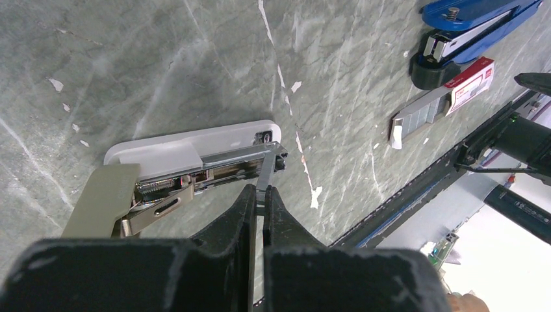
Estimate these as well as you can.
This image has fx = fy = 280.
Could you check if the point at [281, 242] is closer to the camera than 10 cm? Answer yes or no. Yes
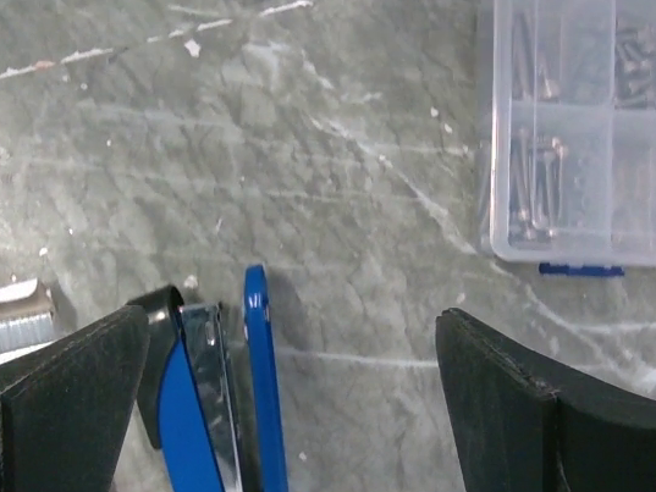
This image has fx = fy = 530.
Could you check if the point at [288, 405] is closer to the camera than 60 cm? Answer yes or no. Yes
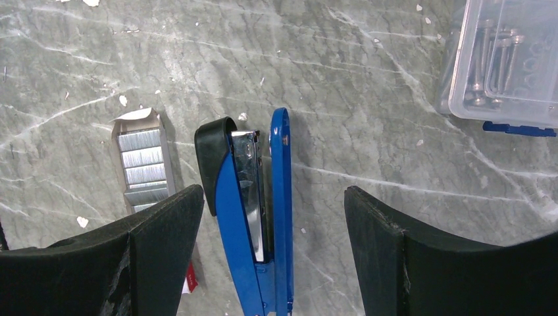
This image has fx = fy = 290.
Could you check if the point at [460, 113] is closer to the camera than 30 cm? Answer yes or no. Yes
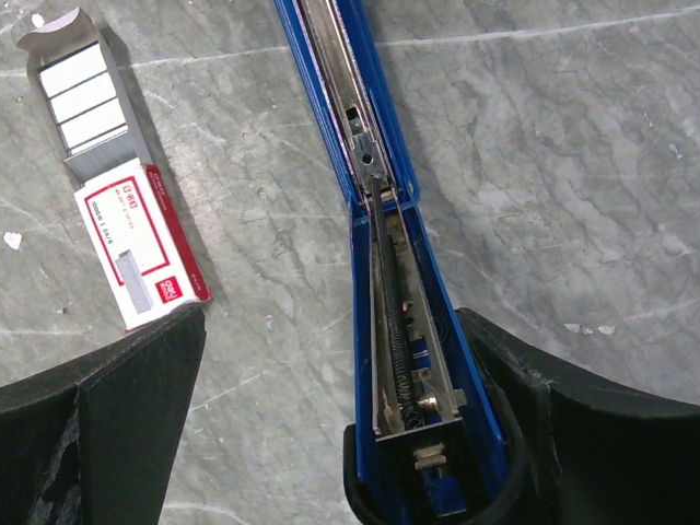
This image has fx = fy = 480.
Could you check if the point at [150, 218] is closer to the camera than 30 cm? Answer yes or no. Yes
